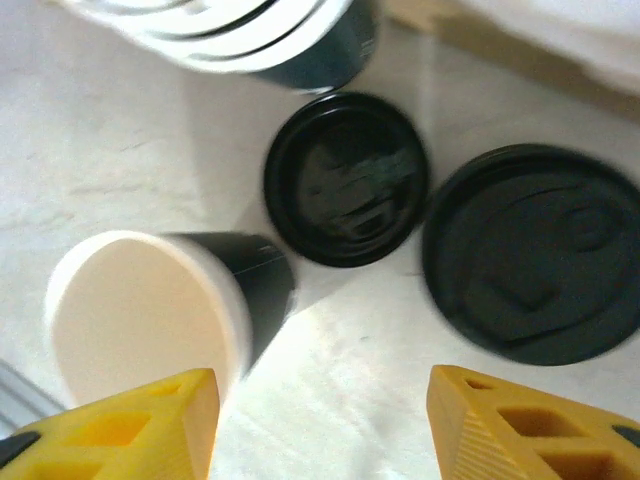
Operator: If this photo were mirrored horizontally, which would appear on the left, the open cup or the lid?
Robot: The lid
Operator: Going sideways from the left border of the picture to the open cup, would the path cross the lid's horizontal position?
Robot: No
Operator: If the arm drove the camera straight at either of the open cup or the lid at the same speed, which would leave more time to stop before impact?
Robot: The lid
